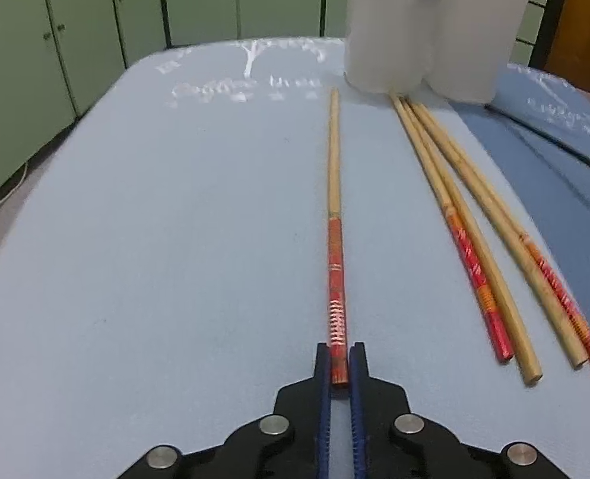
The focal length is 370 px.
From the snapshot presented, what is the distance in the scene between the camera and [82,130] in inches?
10.48

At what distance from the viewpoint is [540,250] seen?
163 millimetres

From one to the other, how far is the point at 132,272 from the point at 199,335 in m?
0.050

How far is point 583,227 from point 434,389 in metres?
0.156

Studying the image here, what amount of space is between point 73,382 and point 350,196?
0.162 m

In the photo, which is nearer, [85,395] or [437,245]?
[85,395]

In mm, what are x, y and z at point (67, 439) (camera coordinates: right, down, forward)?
(-91, 74, 105)

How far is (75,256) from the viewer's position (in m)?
0.169

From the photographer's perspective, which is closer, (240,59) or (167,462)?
(167,462)

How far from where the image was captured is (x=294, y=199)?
0.191 metres

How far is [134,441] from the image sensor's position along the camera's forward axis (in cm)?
10.7

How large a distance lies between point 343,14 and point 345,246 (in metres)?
1.854

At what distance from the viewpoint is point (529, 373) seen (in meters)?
0.113

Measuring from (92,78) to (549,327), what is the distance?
1808 mm

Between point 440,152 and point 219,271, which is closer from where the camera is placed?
point 219,271

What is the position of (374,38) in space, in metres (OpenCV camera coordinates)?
(0.057, -0.159, 0.250)

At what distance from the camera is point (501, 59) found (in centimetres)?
25.3

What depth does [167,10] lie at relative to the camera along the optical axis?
5.758ft

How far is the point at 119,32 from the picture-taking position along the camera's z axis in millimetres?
1461

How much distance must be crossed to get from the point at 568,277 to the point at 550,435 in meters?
0.089

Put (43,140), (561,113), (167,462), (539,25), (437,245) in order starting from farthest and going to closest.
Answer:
(539,25), (43,140), (561,113), (437,245), (167,462)

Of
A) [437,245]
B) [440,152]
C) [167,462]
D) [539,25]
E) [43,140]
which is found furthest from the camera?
[539,25]

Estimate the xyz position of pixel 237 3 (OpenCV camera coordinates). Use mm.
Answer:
(-349, -1282, 1673)
